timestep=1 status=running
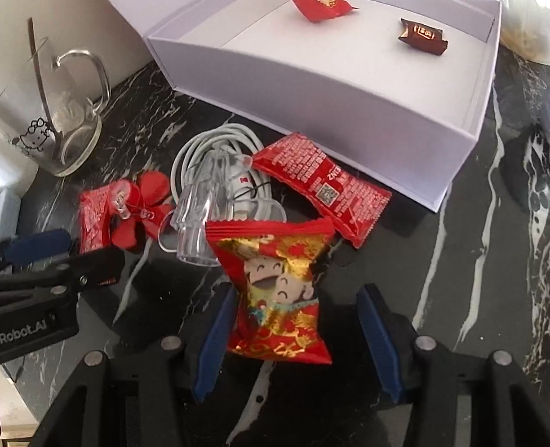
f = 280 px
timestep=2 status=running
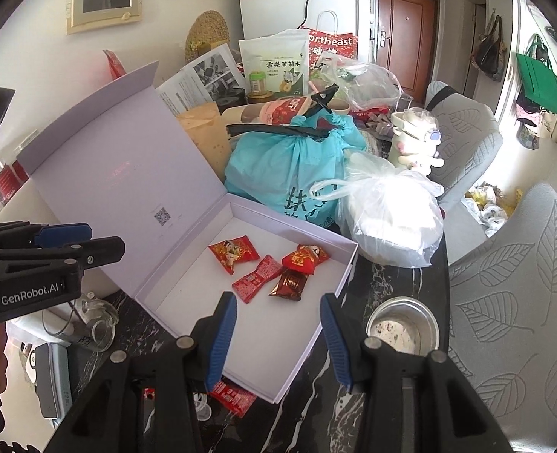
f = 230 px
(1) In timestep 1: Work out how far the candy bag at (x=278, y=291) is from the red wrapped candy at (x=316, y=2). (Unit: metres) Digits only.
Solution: 0.246
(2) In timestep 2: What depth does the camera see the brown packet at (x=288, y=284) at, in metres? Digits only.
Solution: 0.327
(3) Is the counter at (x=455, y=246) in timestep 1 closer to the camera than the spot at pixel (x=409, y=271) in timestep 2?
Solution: Yes.
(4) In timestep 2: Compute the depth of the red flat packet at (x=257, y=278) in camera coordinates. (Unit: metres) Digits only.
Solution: 0.339
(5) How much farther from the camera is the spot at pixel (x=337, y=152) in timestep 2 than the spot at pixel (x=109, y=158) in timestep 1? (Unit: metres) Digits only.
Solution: 0.128
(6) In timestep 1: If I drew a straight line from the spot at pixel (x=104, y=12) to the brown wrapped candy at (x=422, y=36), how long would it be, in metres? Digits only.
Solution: 0.282
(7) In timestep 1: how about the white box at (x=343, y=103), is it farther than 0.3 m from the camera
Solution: No.
